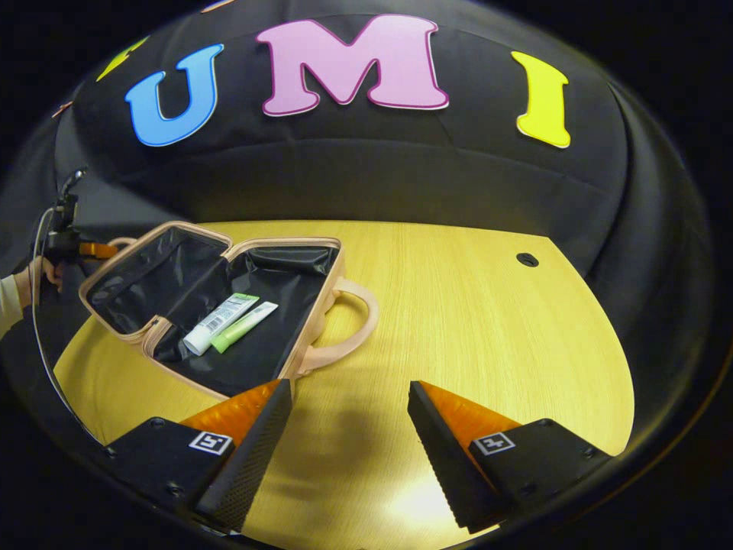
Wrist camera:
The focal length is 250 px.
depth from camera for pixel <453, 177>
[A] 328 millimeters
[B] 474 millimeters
[B]
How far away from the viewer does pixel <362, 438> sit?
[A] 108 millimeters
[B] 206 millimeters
[B]
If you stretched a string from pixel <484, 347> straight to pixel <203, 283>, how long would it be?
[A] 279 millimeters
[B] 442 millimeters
[B]
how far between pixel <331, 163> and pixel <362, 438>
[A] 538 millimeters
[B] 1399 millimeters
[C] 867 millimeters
[A]
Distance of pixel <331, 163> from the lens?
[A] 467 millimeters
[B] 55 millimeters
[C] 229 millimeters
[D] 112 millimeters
[A]
